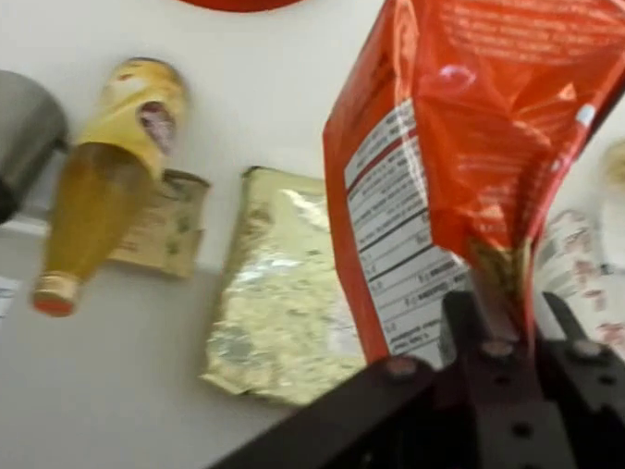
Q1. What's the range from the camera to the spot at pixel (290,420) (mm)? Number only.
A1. 106

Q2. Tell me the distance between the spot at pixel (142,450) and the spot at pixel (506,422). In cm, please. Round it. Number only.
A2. 52

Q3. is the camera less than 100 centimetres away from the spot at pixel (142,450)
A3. yes

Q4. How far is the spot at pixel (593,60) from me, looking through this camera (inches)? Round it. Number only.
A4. 6

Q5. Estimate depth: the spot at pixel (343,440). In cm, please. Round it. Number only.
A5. 10

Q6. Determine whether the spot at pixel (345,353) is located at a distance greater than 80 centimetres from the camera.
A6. no

